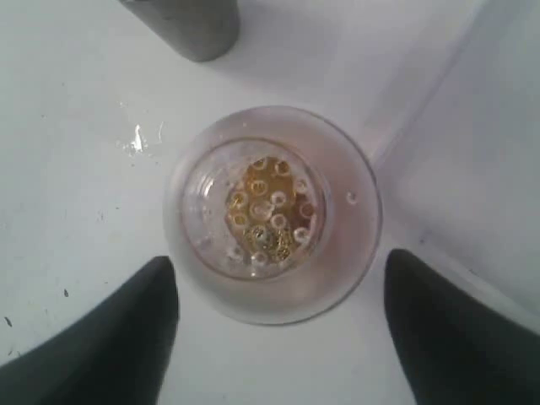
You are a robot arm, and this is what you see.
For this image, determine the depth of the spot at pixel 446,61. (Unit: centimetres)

It's roughly 32.0 cm from the lens.

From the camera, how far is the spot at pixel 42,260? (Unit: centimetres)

The depth is 34.1 cm.

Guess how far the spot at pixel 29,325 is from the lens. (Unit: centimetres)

It's 33.7 cm away.

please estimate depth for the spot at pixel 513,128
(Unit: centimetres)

I'd estimate 30.9 cm.

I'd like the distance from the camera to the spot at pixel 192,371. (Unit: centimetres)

Approximately 31.9 cm.

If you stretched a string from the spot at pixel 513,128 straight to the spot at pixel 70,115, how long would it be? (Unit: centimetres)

About 35.0 cm, straight-line.

